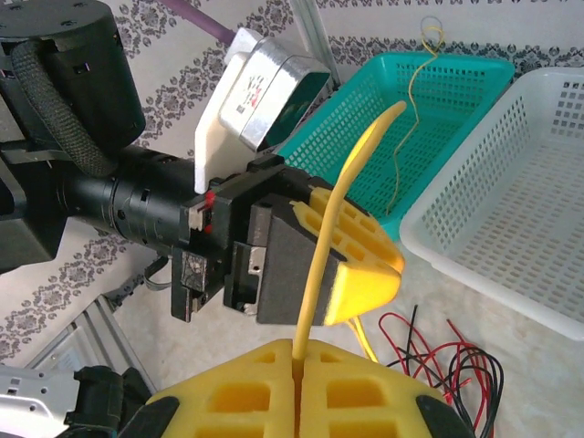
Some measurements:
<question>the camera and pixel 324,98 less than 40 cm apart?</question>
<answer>No.</answer>
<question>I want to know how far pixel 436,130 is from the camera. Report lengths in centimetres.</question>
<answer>That's 64.7 cm.</answer>
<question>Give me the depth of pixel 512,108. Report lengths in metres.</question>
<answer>Its depth is about 0.497 m.</answer>
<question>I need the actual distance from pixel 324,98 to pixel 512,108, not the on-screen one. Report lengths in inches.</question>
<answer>Roughly 19.5 in in a straight line.</answer>
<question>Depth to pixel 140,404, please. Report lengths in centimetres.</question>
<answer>51.6 cm, roughly.</answer>
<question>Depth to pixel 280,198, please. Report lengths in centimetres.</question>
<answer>I'd say 17.3 cm.</answer>
